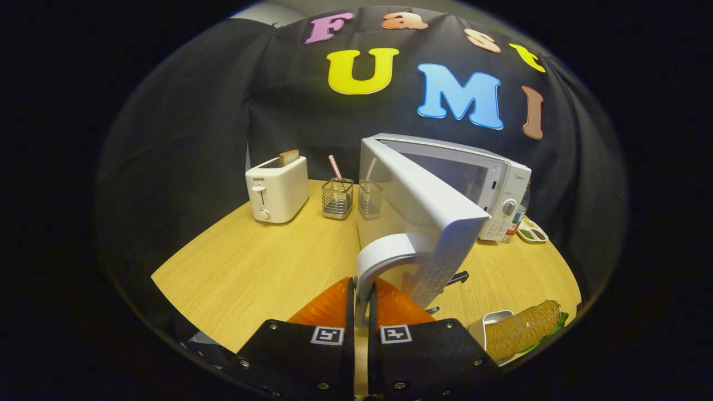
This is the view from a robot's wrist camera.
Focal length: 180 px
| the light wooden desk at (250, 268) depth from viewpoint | 31.1 centimeters |
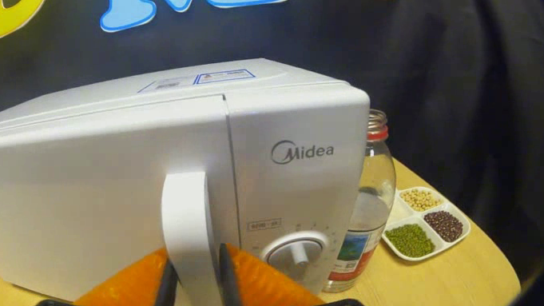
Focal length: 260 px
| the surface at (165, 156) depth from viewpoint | 10.8 centimeters |
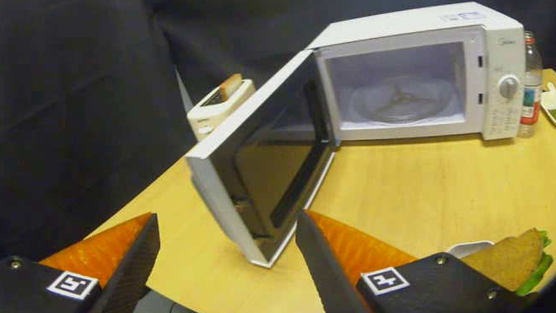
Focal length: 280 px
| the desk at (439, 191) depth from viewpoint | 39.4 centimeters |
